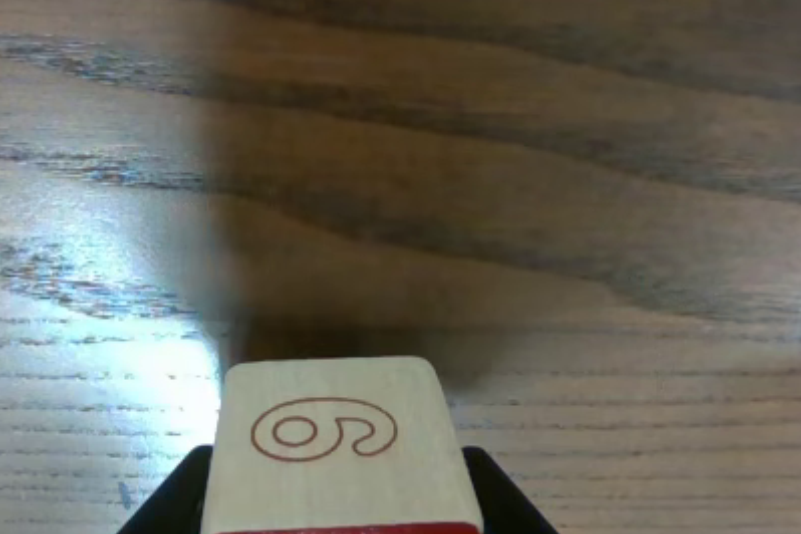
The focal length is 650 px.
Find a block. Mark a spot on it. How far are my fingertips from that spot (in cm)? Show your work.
Where the fingertips would meet: pixel (330, 482), depth ~ 9.5 cm
Block: pixel (342, 520), depth ~ 7.0 cm
Forward = object depth - fingertip depth = 7.0 - 9.5 = -2.5 cm
Right of the fingertips ~ 0.2 cm
Down from the fingertips ~ -0.5 cm
Total distance = sqrt(forward**2 + right**2 + down**2) = sqrt((-2.5)**2 + 0.2**2 + (-0.5)**2) = 2.6 cm
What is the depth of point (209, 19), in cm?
8.0
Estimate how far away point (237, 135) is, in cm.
8.7
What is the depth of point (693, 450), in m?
0.11
